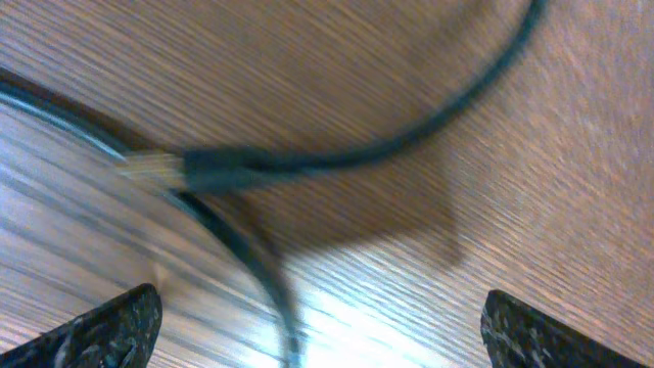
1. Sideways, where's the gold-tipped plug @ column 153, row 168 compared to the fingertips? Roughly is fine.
About 5 cm to the left, I think.
